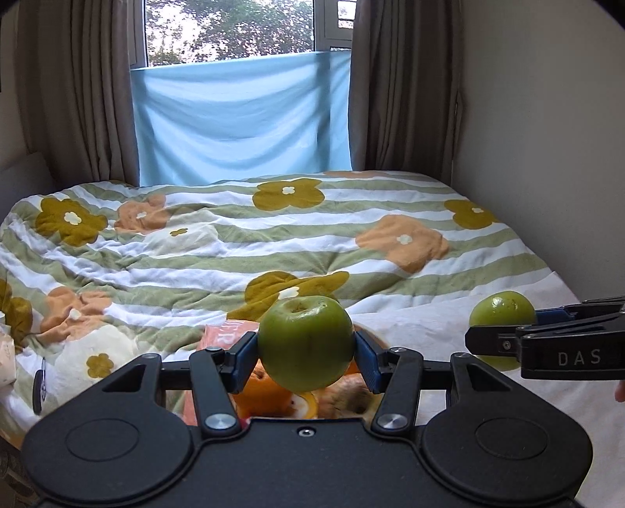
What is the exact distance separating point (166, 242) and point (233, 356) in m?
0.87

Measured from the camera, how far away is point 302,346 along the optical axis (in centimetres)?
12.6

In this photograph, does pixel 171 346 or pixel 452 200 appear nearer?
pixel 171 346

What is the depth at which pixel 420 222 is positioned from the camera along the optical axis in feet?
3.02

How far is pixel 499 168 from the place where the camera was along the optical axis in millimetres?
1009

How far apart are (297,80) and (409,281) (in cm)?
113.1

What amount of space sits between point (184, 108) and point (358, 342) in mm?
1489

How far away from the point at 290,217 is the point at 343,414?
79.2 cm

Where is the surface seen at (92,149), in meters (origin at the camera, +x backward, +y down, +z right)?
(-1.022, -0.589, -1.026)

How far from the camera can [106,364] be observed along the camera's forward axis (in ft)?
1.61

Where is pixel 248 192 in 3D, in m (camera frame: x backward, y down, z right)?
(-1.067, -0.301, -0.221)

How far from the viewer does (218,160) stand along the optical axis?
1379 mm

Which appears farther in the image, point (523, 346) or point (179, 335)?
point (179, 335)

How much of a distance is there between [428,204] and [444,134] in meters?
0.55

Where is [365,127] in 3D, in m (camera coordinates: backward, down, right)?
(-1.297, -0.713, 0.294)

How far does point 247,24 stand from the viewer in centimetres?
100.8

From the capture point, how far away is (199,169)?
138.6 cm

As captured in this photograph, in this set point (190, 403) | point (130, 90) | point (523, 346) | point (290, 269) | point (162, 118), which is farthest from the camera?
point (162, 118)

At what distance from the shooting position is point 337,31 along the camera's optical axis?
1078 millimetres

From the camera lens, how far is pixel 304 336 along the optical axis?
12.6 cm

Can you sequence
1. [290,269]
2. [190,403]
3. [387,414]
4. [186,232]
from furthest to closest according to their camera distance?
[186,232] → [290,269] → [190,403] → [387,414]

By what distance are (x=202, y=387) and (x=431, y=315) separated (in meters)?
0.37

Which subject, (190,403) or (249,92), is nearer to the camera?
(190,403)
